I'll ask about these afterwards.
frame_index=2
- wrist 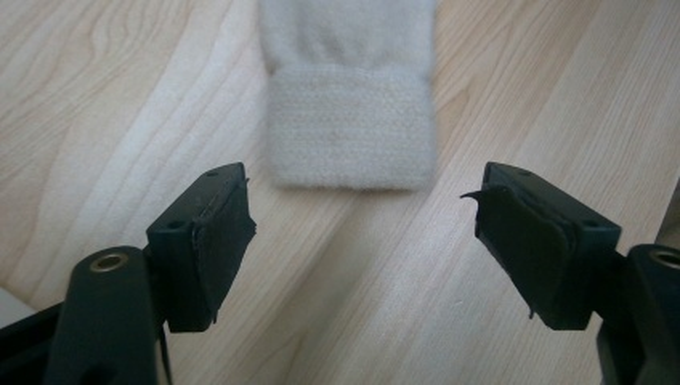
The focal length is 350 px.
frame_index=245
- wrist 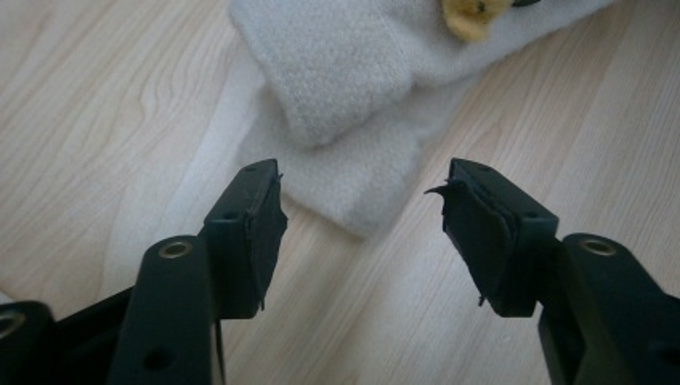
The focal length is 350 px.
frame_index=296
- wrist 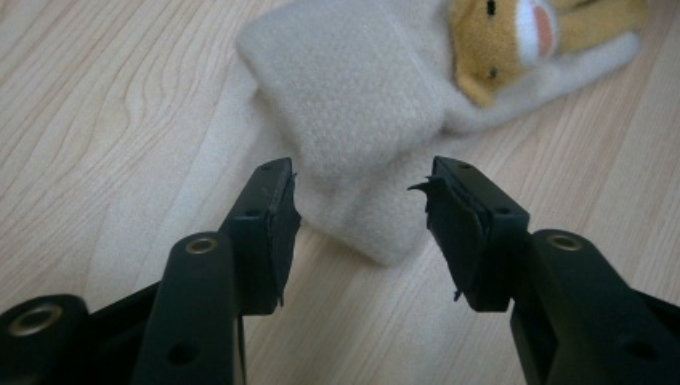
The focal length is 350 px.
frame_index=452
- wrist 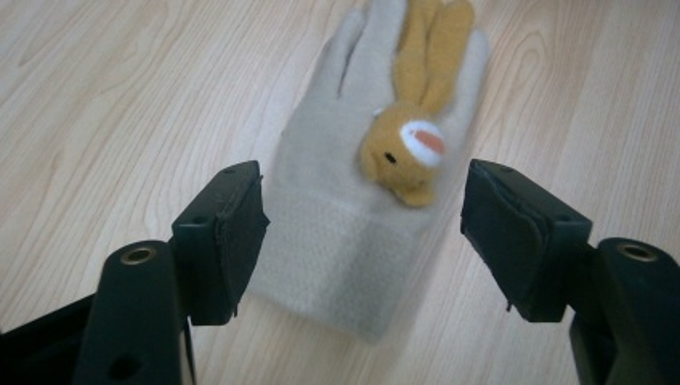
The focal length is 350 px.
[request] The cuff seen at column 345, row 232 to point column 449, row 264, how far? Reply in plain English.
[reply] Looks like 6 centimetres.
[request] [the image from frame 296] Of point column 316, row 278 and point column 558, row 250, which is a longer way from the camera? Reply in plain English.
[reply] That's point column 316, row 278.
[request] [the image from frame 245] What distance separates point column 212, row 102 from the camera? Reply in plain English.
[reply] Approximately 18 centimetres.
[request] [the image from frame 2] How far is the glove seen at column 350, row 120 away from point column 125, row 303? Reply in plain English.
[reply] Estimated: 11 centimetres.
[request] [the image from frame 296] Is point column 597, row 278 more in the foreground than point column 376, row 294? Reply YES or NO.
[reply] YES
